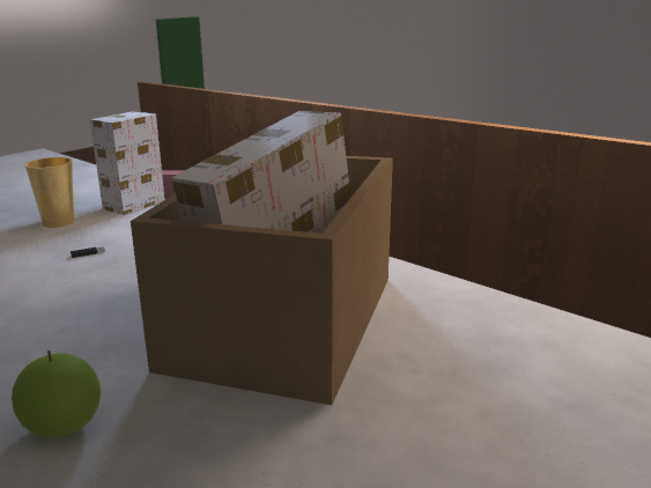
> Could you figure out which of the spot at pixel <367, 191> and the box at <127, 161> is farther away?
That would be the box at <127, 161>.
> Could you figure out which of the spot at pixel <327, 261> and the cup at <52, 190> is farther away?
That would be the cup at <52, 190>.
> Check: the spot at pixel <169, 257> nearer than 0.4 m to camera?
No.
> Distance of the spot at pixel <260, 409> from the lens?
It's roughly 0.603 m from the lens.
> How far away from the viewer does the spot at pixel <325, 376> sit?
0.602 m or so.
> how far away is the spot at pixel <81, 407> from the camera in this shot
I'd say 0.539 m.
